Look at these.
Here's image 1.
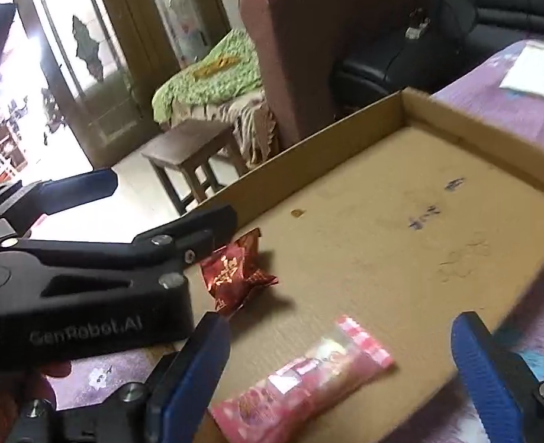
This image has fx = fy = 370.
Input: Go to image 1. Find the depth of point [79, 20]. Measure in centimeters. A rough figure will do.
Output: 222 cm
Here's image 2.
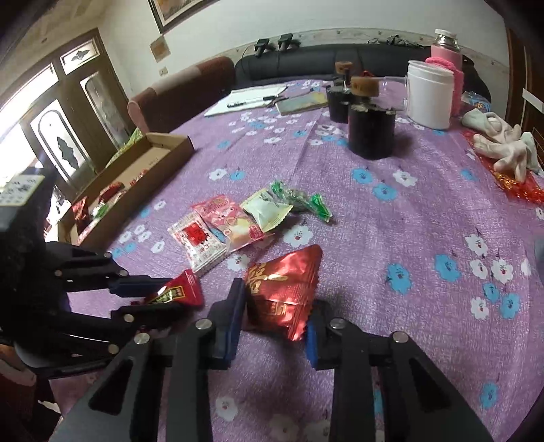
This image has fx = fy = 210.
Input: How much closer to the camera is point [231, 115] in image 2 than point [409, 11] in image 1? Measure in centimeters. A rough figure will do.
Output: 89 cm
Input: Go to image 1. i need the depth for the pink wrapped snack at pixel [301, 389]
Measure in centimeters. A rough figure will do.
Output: 17 cm
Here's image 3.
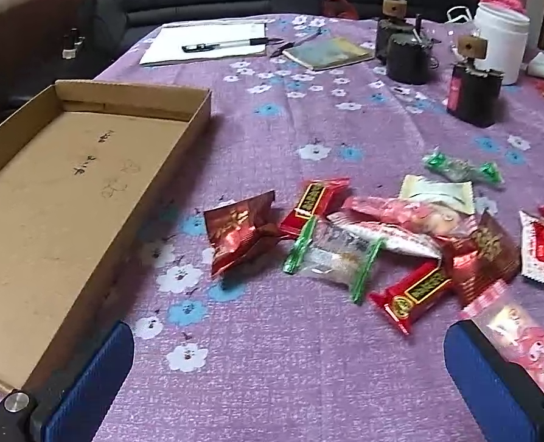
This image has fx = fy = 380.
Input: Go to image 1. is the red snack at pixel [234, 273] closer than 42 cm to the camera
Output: yes
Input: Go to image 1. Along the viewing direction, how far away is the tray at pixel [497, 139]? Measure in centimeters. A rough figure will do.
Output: 25 cm
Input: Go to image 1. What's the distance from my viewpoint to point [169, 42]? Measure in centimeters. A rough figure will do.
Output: 276 cm
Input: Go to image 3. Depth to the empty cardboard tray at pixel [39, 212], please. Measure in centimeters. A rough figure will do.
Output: 26 cm
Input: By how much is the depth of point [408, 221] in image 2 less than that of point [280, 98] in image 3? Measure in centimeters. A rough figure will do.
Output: 24 cm
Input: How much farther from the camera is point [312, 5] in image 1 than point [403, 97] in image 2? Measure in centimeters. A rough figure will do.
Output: 80 cm
